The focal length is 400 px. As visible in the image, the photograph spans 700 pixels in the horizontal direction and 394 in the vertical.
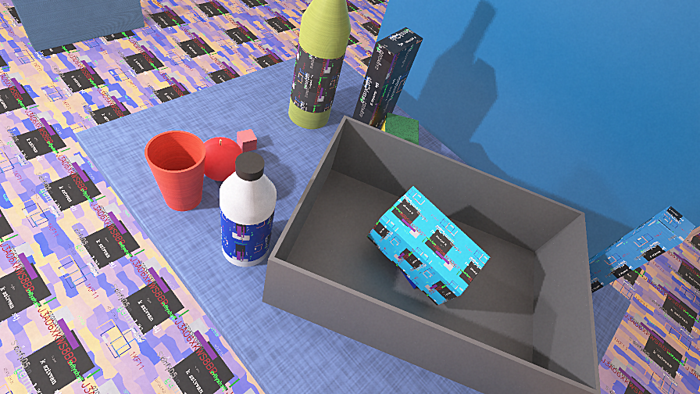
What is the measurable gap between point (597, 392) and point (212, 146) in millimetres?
558

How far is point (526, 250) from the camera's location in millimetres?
667

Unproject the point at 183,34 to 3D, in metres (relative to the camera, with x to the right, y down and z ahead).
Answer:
(-0.737, -0.716, 1.751)

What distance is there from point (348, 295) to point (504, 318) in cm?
28.3

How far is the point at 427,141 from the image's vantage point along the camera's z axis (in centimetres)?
77.8

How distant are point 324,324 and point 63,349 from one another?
0.822 m

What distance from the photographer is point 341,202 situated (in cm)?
63.7

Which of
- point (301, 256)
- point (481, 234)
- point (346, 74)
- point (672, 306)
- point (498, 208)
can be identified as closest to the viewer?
point (301, 256)

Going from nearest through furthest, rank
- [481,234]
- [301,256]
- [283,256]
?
1. [283,256]
2. [301,256]
3. [481,234]

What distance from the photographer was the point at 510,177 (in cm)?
94.2

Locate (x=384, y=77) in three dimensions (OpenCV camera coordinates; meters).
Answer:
(0.056, -0.193, 0.640)

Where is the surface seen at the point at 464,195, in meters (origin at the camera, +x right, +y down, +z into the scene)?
(0.179, -0.003, 0.621)

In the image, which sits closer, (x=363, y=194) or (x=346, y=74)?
(x=363, y=194)

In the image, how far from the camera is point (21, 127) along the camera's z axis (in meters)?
1.287

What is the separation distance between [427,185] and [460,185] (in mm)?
51

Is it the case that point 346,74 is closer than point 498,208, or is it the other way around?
point 498,208

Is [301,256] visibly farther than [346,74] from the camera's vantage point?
No

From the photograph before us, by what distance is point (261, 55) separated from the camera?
179.3 centimetres

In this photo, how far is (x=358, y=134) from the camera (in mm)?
598

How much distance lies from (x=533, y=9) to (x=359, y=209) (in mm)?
502

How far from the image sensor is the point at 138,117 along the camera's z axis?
0.647 metres

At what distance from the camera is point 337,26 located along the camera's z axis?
57.3cm

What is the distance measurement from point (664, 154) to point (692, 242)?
1404mm
